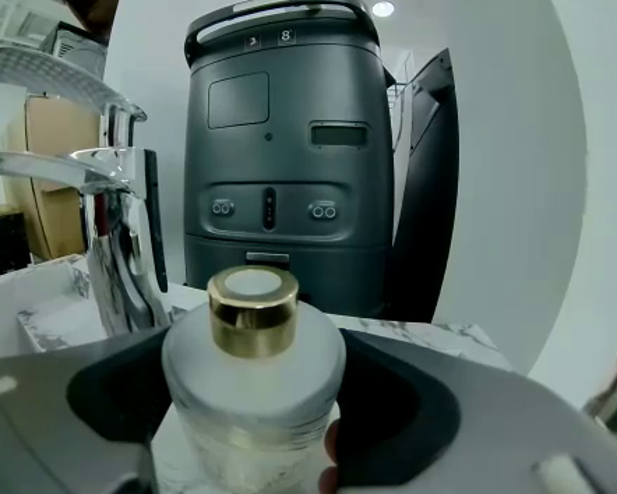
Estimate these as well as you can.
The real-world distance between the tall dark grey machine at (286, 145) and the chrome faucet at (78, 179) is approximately 40 cm.
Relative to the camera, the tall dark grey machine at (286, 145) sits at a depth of 41 cm.
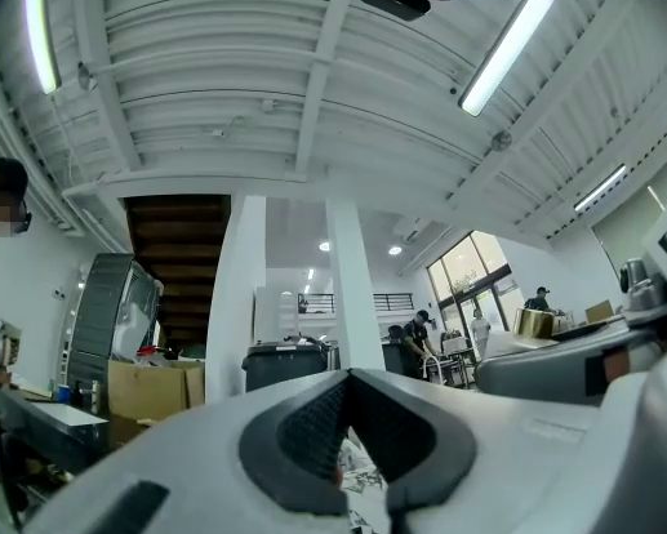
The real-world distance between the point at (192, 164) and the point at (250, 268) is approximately 120 cm.
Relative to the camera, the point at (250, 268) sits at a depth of 212 cm.
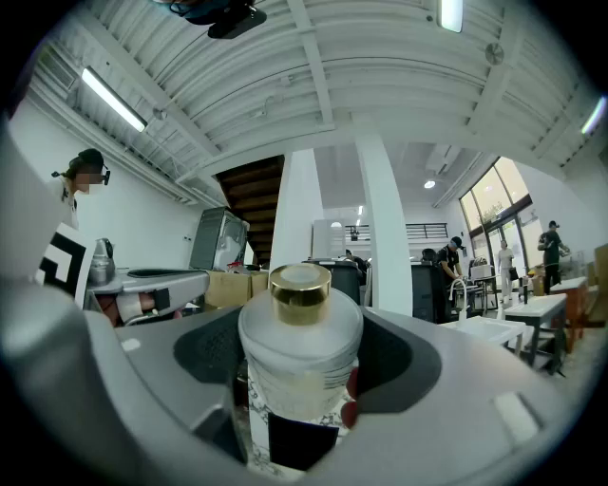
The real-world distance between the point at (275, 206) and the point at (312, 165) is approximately 111 cm.
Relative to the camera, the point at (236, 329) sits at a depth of 7 cm.
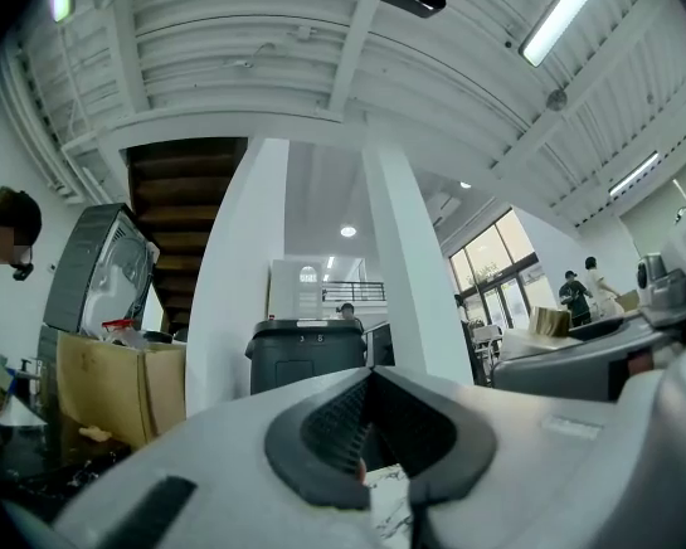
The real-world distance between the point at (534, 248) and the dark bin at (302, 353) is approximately 619 cm.
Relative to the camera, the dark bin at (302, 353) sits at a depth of 78 cm.
